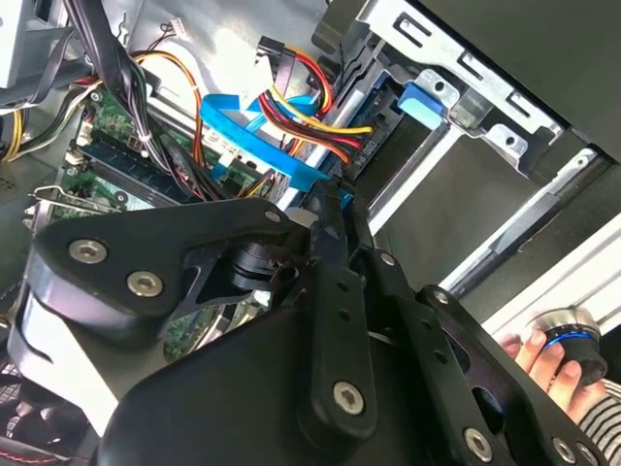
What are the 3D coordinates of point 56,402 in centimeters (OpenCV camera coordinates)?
(-21.0, 14.3, 31.7)

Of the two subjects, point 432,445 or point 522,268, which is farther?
point 522,268

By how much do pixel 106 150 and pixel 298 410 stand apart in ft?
0.956

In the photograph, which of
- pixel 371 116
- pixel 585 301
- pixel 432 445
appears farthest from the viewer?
pixel 585 301

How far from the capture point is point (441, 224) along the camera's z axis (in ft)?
0.788

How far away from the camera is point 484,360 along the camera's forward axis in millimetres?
100

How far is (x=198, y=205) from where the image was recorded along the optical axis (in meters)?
0.098

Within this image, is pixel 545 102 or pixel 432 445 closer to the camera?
pixel 432 445

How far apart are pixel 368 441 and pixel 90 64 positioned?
281 mm

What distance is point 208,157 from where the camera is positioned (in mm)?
269

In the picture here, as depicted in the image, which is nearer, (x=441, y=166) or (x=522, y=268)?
(x=522, y=268)

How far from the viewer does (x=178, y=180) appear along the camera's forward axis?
0.863 ft

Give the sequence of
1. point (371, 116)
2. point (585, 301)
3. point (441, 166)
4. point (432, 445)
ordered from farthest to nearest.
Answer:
point (585, 301), point (441, 166), point (371, 116), point (432, 445)

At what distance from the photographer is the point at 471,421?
7.0cm

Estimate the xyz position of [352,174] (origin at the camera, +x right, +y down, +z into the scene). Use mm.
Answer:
(18, -24, 160)

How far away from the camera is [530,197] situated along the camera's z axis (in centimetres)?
15.6

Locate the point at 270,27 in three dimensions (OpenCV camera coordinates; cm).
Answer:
(-2.7, -14.5, 27.3)

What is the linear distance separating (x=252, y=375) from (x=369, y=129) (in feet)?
0.358

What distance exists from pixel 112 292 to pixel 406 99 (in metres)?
0.115

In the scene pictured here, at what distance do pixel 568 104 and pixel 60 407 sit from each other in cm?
39.6

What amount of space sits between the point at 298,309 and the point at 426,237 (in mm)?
182

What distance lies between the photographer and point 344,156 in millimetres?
155

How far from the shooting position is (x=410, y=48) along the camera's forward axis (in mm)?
123
